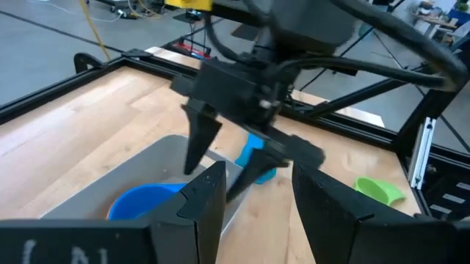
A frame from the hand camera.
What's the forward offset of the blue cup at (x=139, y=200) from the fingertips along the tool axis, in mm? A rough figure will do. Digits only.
134
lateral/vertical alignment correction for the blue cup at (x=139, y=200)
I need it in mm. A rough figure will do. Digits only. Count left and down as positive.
123, 110
